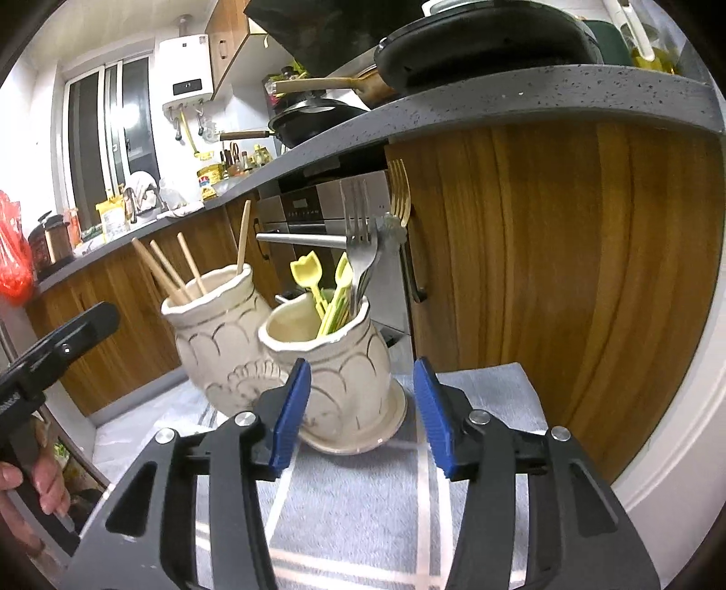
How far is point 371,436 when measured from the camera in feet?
0.650

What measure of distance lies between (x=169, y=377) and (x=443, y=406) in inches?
59.08

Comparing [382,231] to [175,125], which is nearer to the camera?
[382,231]

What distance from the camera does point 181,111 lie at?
3.983 feet

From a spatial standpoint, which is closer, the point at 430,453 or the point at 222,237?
the point at 430,453

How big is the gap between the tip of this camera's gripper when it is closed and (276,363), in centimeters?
7.3

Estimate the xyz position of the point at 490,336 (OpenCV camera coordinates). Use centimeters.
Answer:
(18.2, 5.4, 35.9)

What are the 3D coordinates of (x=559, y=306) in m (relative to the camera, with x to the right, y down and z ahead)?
(0.227, 0.010, 0.259)

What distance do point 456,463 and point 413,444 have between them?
0.168 meters

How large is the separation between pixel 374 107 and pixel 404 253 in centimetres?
46.0

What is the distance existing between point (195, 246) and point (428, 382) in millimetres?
1321

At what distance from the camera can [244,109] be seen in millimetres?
1327

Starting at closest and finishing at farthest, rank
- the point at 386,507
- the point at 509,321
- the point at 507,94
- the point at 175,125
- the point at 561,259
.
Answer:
1. the point at 386,507
2. the point at 507,94
3. the point at 561,259
4. the point at 509,321
5. the point at 175,125

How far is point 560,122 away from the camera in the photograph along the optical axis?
174 millimetres

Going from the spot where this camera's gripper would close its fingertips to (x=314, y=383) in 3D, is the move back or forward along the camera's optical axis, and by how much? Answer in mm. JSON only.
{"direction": "forward", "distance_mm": 39}

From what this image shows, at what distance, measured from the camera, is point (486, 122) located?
0.759 feet

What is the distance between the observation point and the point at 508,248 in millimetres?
287

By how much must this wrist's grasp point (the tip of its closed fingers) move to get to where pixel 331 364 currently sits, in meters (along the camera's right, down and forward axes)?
(-0.018, 0.004, 0.039)

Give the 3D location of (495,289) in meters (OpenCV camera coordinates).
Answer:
(0.171, -0.011, 0.325)

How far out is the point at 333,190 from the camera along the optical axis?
498mm

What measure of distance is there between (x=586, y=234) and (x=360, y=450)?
0.287 metres

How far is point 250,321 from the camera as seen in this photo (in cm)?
19.2

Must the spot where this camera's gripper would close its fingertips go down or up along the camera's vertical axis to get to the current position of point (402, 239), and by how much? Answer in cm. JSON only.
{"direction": "up", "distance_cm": 7.5}

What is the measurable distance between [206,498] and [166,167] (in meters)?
1.878

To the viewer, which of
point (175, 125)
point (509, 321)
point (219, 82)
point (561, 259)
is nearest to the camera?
point (561, 259)

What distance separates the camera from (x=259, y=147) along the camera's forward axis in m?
1.372

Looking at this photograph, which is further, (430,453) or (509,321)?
(509,321)
